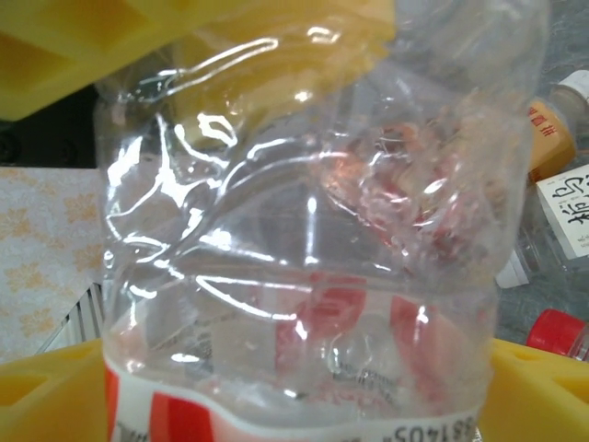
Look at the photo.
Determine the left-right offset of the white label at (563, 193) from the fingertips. 15.7 centimeters to the right
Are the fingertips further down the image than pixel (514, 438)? no
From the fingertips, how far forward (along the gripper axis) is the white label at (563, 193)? 12.8 centimeters
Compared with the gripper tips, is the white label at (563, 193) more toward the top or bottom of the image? top
